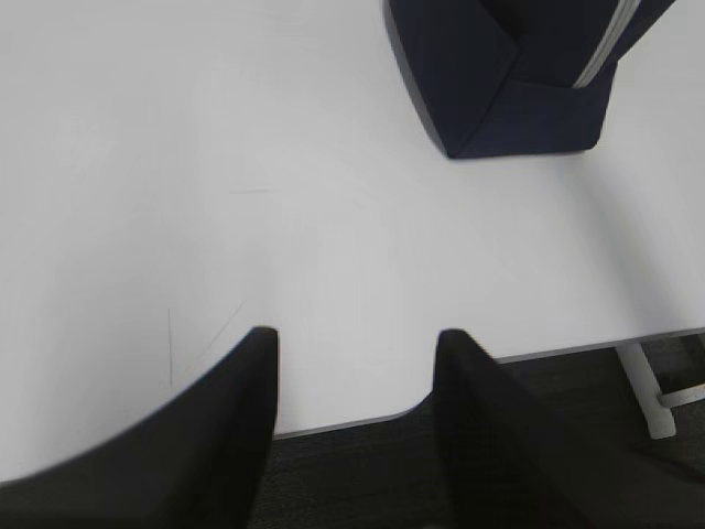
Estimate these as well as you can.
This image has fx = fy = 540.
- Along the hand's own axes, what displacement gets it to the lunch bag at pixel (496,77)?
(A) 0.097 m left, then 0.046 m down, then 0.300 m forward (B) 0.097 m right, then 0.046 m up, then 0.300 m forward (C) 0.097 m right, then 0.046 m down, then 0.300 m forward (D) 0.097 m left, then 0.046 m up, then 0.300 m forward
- B
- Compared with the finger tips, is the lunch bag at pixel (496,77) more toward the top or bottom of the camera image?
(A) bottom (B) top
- B
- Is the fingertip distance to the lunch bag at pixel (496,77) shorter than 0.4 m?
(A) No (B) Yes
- B
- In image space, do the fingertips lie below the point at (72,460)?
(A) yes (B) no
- B
